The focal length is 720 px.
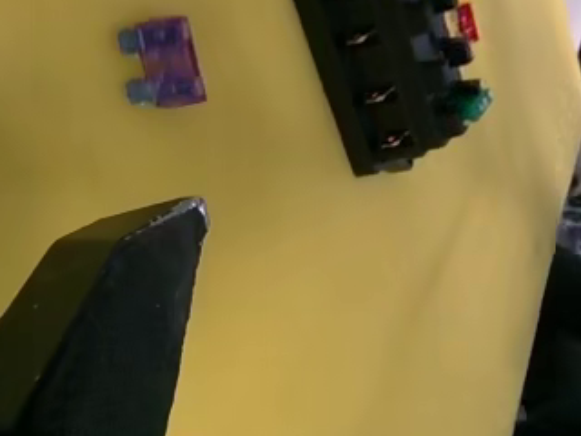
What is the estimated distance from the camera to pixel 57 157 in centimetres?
13.1

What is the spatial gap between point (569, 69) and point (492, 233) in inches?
10.01

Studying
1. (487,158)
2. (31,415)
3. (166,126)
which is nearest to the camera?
(31,415)

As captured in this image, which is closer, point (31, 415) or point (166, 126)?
point (31, 415)

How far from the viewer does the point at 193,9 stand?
0.538ft

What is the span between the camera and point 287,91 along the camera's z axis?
0.195 metres

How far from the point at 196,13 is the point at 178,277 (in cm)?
9.0

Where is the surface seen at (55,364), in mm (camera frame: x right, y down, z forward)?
(-20, 12, 64)

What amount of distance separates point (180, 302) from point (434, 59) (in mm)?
137

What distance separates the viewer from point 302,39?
0.660 ft

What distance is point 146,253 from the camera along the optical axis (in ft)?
0.270

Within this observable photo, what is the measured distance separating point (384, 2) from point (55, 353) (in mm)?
152

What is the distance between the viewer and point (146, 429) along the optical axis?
0.270 ft

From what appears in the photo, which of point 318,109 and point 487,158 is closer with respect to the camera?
point 318,109

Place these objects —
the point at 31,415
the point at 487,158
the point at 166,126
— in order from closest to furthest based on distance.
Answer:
1. the point at 31,415
2. the point at 166,126
3. the point at 487,158

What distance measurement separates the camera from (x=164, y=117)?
0.154 m

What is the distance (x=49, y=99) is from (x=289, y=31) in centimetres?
8.4

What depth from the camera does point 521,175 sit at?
0.371 metres

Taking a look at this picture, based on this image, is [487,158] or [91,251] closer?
[91,251]

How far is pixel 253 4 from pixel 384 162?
0.203 feet

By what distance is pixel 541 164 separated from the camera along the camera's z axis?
41.1cm

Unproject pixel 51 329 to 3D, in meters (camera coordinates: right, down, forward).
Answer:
(-0.021, 0.010, 0.067)

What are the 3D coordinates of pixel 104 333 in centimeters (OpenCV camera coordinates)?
(-1.8, 1.1, 7.2)
